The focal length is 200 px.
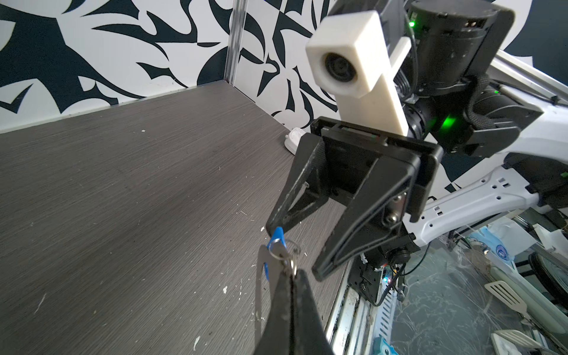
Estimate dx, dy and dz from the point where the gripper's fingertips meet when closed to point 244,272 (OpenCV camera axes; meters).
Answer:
(-0.092, 0.137, 0.294)

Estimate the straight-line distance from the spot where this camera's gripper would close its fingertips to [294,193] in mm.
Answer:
61

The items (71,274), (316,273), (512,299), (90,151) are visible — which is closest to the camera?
(316,273)

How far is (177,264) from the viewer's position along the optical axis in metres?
0.356

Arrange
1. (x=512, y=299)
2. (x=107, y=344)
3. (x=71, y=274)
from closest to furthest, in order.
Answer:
(x=107, y=344) → (x=71, y=274) → (x=512, y=299)

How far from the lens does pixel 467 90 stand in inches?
6.98

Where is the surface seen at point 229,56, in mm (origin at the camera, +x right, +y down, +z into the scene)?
(-253, -429, 806)

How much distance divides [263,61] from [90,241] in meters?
0.704

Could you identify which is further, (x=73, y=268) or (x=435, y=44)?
(x=73, y=268)

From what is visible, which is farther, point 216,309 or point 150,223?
point 150,223

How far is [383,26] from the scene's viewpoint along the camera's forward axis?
0.302 feet

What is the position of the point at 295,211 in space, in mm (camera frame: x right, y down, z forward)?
(4, 32, 161)

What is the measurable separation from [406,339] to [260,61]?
2.916 feet

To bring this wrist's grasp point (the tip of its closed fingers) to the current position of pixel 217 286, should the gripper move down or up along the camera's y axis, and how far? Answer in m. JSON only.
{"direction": "down", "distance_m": 0.146}

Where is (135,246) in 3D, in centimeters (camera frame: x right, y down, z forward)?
(-27.6, 12.7, 35.0)

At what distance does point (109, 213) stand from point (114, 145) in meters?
0.172

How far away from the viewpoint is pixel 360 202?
0.121 m

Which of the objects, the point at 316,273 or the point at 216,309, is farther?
the point at 216,309

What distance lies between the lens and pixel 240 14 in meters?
0.713

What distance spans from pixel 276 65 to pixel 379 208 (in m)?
0.746

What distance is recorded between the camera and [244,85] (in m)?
0.861

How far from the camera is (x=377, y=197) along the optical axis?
0.118m

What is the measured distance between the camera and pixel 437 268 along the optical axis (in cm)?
57.8

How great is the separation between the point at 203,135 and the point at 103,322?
1.381 feet

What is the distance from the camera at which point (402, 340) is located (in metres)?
0.411

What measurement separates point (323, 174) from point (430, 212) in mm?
342

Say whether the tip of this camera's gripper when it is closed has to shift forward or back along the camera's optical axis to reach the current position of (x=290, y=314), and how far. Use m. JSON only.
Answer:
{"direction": "back", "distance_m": 0.026}
